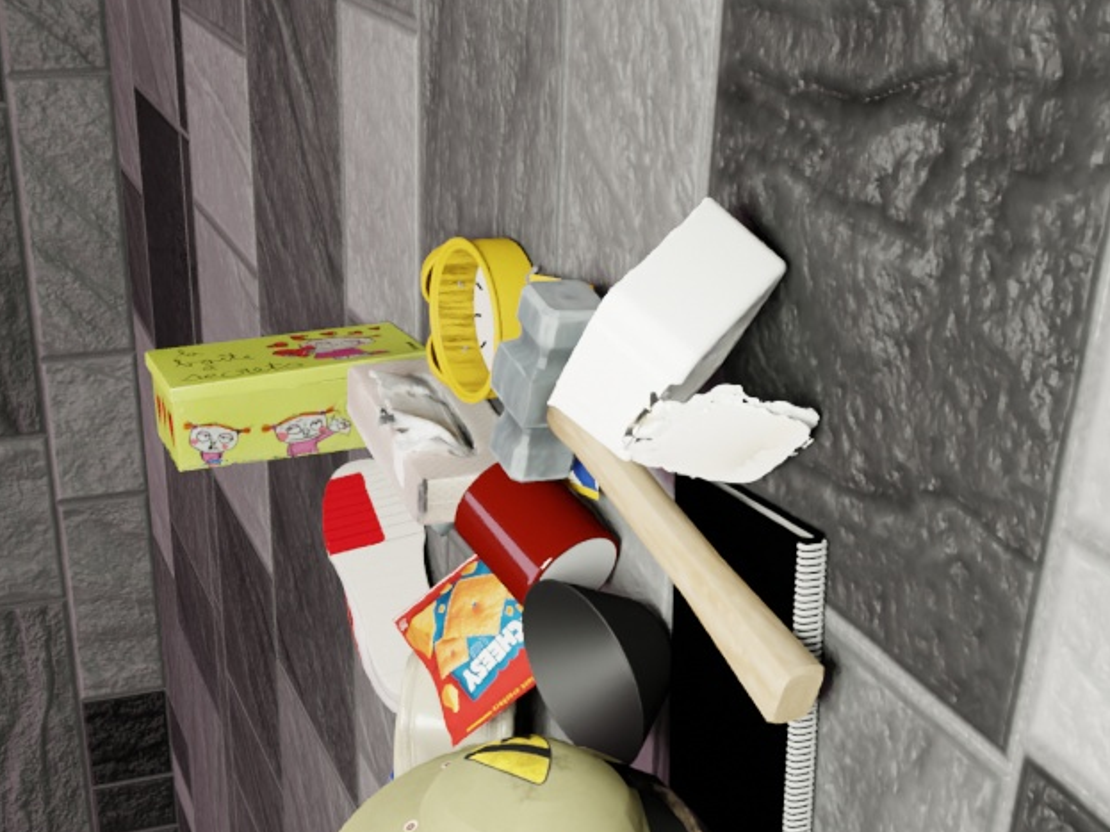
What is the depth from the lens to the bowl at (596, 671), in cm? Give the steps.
Opposite edges: (599, 589), (599, 753)
True span parallel to the image plane: about 10.0 cm
Apparent span = 753 - 589 = 164 px
Focal length: about 1630 px
Distance from the camera = focal length * true span / apparent span = 1630 * 10.0 / 164 = 99.4 cm
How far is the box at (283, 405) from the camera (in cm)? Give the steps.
Opposite edges: (152, 389), (423, 356)
True span parallel to the image plane: about 23.0 cm
Apparent span = sqrt((423 - 152)^2 + (389 - 356)^2) = 273 px
Distance from the camera = focal length * true span / apparent span = 1630 * 23.0 / 273 = 137.3 cm
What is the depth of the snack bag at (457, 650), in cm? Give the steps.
Opposite edges: (443, 579), (506, 713)
True span parallel to the image plane: about 10.4 cm
Apparent span = sqrt((506 - 443)^2 + (713 - 579)^2) = 148 px
Distance from the camera = focal length * true span / apparent span = 1630 * 10.4 / 148 = 114.5 cm
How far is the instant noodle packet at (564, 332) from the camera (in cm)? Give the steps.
Opposite edges: (580, 281), (578, 494)
True span parallel to the image plane: about 13.7 cm
Apparent span = sqrt((580 - 578)^2 + (494 - 281)^2) = 213 px
Distance from the camera = focal length * true span / apparent span = 1630 * 13.7 / 213 = 104.8 cm
